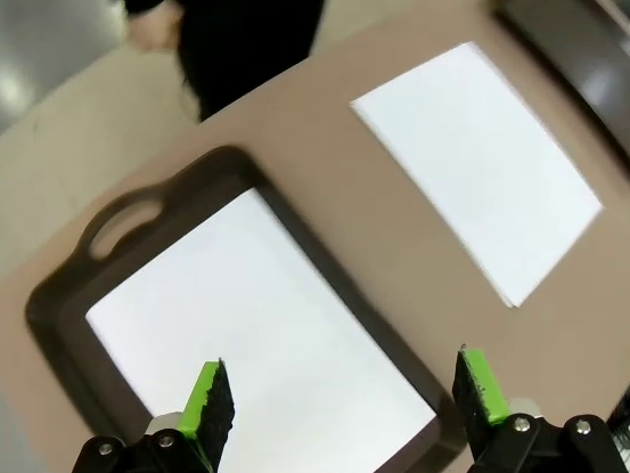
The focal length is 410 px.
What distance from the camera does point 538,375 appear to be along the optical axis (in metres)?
0.398

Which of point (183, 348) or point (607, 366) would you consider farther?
point (607, 366)

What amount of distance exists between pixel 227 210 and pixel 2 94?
5.725 ft

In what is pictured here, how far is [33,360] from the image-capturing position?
1.154 ft

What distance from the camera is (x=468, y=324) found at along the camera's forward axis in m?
0.406

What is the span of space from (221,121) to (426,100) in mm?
244

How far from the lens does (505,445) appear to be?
3.20 inches

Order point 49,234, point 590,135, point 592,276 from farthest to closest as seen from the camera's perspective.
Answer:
point 49,234 → point 590,135 → point 592,276

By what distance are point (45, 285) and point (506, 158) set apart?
53.9 cm

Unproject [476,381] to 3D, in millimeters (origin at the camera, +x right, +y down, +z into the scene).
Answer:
(48, 43, 111)

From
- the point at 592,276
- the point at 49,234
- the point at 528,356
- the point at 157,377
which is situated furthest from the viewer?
the point at 49,234

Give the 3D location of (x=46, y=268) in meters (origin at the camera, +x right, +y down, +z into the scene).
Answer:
(-0.288, 0.034, 0.375)

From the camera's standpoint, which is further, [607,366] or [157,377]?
[607,366]

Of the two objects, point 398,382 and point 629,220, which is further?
point 629,220

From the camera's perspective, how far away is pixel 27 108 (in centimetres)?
137.6

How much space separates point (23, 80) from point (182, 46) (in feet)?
4.440

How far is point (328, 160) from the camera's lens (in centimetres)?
43.6

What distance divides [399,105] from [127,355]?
0.404 metres

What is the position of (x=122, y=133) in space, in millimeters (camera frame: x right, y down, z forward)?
(-716, -380, 1383)

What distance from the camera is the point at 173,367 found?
361mm

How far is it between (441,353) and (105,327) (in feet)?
1.111

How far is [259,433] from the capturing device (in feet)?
1.158

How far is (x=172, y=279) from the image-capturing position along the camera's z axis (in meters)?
0.384
